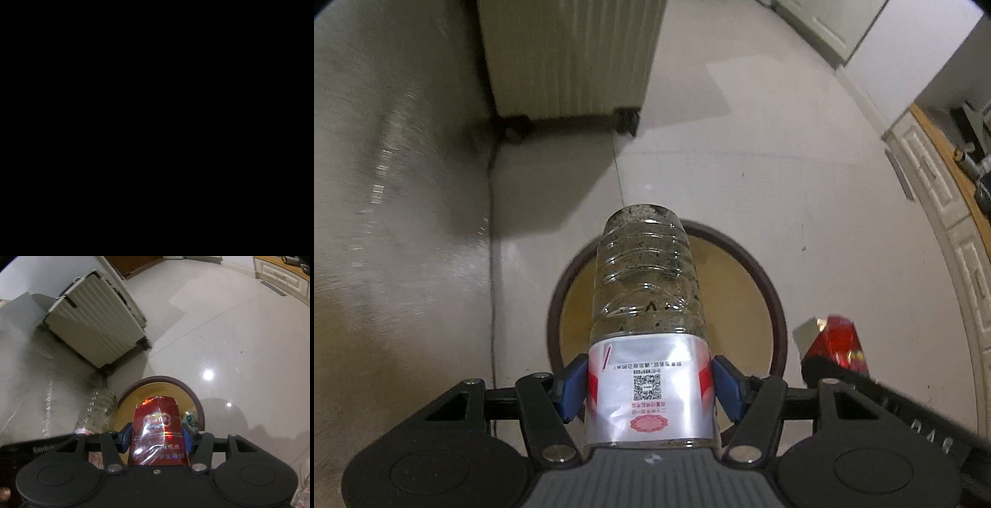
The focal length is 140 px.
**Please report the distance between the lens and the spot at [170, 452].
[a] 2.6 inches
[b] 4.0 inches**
b

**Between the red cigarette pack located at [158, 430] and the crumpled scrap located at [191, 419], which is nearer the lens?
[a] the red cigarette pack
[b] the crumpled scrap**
a

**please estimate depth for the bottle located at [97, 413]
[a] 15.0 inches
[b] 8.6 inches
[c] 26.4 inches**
b

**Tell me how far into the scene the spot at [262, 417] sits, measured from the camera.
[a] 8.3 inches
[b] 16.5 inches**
b

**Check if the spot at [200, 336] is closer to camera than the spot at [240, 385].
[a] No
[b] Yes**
a

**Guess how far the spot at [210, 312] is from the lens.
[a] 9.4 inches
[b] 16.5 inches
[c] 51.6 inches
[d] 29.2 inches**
d

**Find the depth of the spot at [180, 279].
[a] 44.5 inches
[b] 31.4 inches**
a

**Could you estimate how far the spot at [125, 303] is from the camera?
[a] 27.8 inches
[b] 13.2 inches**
a

